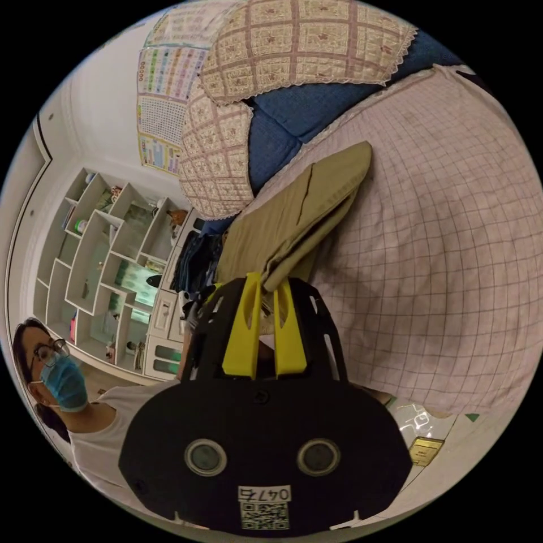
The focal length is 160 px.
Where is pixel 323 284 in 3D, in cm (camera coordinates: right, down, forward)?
(10.0, 1.9, 30.2)

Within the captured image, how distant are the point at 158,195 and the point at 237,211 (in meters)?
1.83

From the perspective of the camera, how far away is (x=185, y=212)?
7.187 feet

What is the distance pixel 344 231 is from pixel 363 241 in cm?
5.3

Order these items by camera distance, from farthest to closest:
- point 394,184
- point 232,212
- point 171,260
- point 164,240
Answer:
1. point 164,240
2. point 171,260
3. point 232,212
4. point 394,184

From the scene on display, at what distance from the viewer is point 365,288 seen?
0.747ft

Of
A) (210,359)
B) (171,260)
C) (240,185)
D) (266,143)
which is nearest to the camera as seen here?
(210,359)

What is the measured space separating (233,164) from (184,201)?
171.9cm

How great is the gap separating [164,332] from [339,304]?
2.39 meters

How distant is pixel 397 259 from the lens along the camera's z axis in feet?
0.63

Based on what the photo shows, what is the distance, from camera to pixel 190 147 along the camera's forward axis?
85.2 centimetres

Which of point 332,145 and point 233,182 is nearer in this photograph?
point 332,145

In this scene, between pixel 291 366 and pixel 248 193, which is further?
pixel 248 193

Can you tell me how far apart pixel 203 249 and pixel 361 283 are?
1262 mm

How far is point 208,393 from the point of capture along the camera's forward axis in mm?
45

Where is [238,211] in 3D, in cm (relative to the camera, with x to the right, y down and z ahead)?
(-27.9, -52.7, 124.3)

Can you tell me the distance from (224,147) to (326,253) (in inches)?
36.91

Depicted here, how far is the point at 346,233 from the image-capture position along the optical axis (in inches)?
11.34

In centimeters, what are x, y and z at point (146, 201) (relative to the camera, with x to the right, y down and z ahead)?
(-224.5, -130.3, 212.7)

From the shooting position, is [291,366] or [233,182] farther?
[233,182]

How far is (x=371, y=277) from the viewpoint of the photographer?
22.3 centimetres

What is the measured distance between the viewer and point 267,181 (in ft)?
3.02

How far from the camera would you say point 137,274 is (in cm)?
207.9
